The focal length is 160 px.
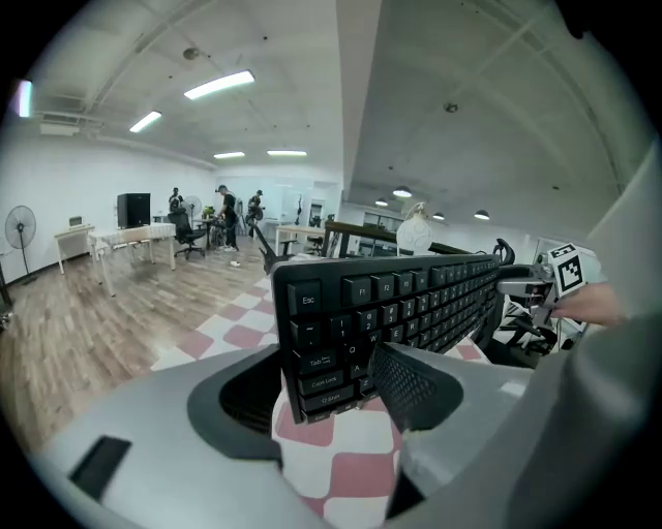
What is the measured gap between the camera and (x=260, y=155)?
5227 mm

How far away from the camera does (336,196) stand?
5.551m

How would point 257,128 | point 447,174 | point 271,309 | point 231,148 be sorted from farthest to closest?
point 231,148 → point 257,128 → point 447,174 → point 271,309

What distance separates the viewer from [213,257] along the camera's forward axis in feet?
9.667

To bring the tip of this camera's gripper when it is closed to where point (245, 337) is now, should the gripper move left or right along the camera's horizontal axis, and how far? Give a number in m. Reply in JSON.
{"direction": "left", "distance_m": 0.208}

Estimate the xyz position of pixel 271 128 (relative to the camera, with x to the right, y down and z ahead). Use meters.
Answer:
(-1.876, -4.312, 3.802)

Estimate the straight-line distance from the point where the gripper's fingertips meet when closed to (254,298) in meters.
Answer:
0.461

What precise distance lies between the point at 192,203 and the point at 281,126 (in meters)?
4.462

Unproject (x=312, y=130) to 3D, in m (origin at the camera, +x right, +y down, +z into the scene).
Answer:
(-0.564, -4.125, 3.884)

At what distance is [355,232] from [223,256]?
325.7cm

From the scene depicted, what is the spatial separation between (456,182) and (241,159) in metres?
8.017

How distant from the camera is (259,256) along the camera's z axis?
3542mm

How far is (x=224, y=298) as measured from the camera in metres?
1.733

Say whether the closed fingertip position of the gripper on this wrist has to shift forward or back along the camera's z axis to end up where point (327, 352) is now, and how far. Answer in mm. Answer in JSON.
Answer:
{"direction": "back", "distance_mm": 27}

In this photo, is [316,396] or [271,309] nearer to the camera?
[316,396]

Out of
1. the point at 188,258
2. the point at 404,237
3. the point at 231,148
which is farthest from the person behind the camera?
the point at 231,148

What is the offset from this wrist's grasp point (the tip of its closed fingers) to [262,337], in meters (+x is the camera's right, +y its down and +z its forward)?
(-0.172, 0.117, 0.225)

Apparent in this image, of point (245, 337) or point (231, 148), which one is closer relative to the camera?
point (245, 337)

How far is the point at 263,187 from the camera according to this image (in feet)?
18.359

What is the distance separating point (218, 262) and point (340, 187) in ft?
15.459

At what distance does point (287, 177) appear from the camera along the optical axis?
17.897ft

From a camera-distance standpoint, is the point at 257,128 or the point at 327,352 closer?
the point at 327,352

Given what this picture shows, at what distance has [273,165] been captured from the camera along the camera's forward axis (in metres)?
5.414

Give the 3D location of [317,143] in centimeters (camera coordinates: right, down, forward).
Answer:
(-49.3, -422.2, 456.1)

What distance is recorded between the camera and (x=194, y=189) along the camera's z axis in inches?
182.97

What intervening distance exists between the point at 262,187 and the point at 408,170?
208.26 inches

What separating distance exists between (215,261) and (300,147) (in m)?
4.987
